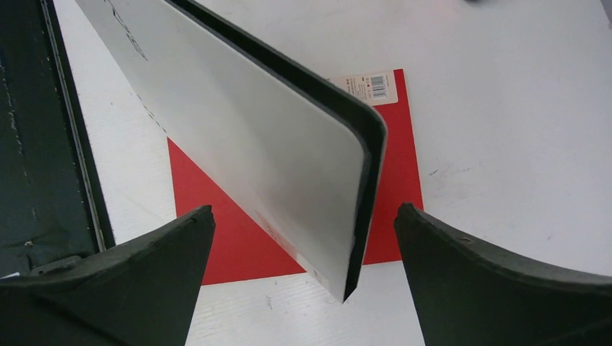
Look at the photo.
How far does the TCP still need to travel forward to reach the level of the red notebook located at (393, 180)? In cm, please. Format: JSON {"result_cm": 15.7}
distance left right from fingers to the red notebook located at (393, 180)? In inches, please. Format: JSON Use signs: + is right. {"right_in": 4.2}
